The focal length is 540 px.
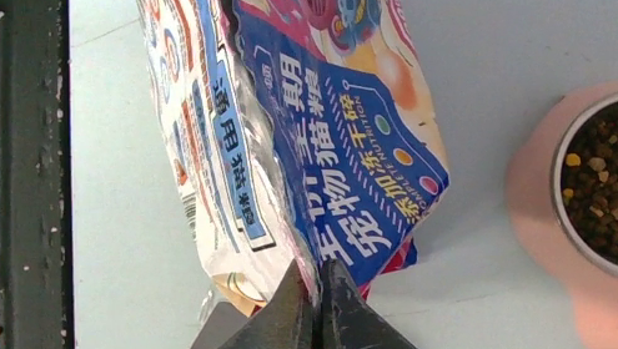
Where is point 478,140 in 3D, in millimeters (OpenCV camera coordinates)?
(133, -26, 419)

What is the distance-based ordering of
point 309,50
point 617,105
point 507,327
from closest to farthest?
1. point 309,50
2. point 617,105
3. point 507,327

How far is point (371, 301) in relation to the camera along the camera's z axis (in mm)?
411

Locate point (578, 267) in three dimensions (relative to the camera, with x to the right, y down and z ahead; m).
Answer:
(0.187, 0.064, 0.363)

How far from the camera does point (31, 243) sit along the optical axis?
439mm

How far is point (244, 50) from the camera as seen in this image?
15.9 centimetres

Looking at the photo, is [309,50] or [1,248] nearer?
[309,50]

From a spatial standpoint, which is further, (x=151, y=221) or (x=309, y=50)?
(x=151, y=221)

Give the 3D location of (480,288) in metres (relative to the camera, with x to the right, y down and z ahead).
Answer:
(0.131, 0.088, 0.405)

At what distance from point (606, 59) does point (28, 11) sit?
47.3cm

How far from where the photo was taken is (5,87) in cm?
45.6

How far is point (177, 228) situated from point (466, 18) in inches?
11.22

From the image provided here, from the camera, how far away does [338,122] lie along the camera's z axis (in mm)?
222

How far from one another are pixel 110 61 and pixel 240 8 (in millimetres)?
330

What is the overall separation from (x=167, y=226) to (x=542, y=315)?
300mm

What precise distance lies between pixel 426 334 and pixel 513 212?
114 mm

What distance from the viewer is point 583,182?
1.232 feet

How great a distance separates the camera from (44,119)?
451 millimetres

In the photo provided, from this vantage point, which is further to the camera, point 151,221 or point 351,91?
point 151,221

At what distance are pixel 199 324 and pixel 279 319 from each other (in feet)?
1.13

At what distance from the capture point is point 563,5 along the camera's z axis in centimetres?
42.6

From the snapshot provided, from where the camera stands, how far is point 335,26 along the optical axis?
0.817 ft

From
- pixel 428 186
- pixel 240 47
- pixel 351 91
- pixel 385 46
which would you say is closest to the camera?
pixel 240 47
